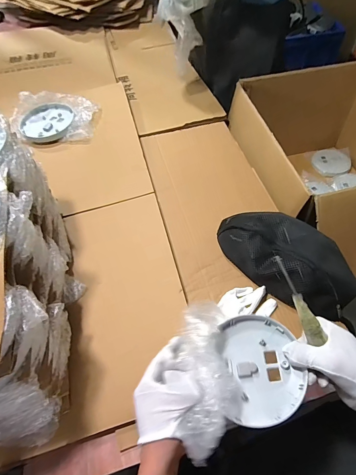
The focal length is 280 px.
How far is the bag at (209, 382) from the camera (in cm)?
35.3
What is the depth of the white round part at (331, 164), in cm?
100.1
